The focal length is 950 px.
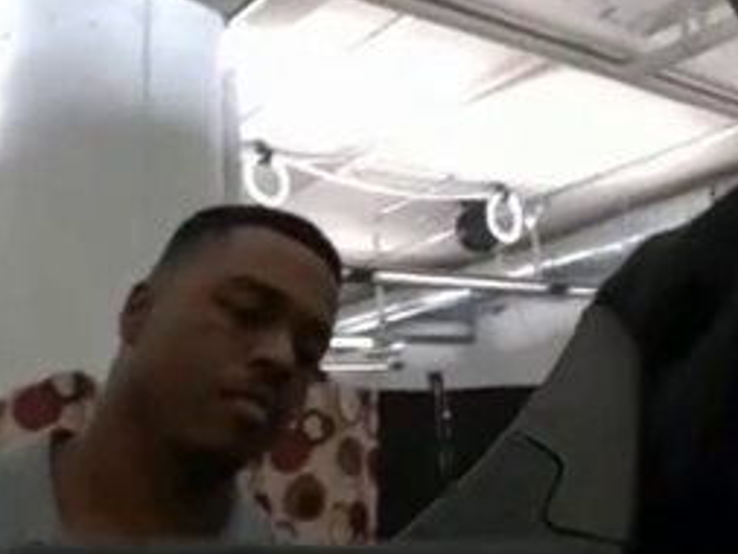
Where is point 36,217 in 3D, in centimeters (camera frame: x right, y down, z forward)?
(-84.9, -16.5, 268.9)

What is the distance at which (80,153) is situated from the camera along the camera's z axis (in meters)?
2.73

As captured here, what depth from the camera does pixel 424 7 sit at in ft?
9.57

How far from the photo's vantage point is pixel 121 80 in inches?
110.45

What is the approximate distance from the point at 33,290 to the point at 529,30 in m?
1.69

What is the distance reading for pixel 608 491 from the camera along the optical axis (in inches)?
2.55

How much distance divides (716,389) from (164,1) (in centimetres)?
304.5

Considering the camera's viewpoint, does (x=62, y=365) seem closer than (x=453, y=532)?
No

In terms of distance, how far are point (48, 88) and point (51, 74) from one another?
0.04 meters

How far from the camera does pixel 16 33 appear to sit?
2.86 m

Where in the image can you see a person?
(173, 447)

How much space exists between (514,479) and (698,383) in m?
0.02

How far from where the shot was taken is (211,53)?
3049 millimetres

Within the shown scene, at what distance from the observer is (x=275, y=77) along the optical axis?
3.58 meters

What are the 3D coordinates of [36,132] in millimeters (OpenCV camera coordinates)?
(-875, -398, 2746)

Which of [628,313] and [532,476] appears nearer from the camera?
[532,476]

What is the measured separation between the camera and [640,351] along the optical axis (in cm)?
9.1
